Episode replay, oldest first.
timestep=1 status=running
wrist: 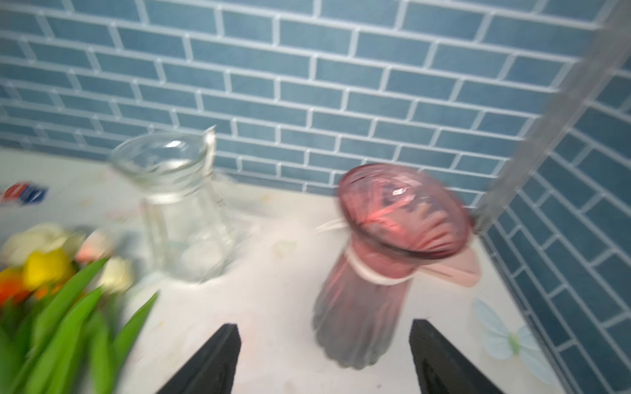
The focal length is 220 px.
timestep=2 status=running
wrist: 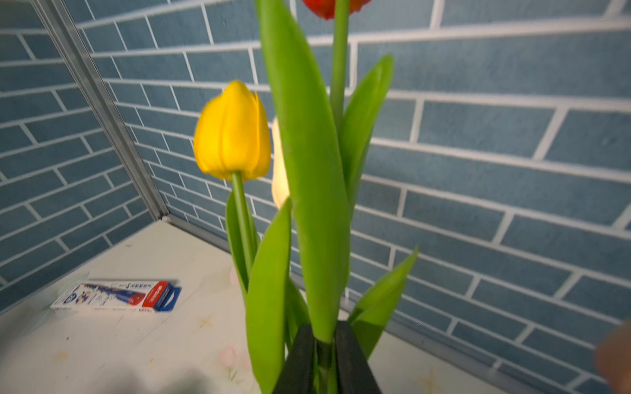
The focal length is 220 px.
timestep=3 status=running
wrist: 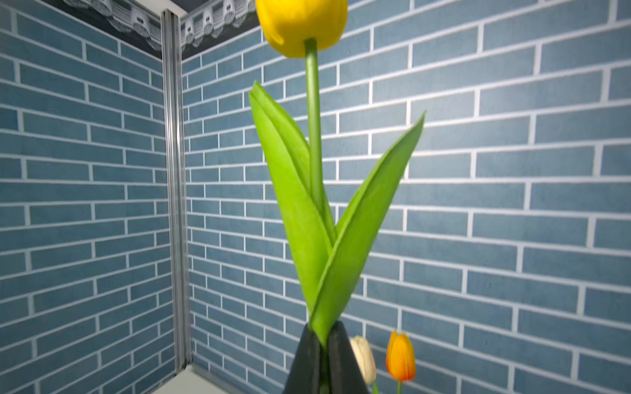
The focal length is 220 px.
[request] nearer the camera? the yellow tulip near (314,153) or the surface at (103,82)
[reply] The yellow tulip near (314,153)
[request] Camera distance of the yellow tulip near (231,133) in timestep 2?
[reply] 10.2 cm
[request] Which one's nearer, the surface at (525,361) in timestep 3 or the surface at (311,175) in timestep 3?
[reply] The surface at (311,175) in timestep 3
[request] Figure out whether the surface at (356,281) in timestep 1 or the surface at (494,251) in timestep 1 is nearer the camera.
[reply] The surface at (356,281) in timestep 1
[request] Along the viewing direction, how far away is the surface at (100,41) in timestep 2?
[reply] 38.5 cm
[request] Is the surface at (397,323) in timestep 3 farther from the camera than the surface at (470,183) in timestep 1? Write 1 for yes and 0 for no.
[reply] 0
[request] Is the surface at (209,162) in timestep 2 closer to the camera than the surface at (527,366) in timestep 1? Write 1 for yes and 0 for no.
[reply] 1
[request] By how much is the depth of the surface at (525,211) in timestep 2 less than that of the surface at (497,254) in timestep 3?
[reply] 12.8 cm
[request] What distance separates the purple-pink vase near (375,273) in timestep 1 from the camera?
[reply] 18.0 cm
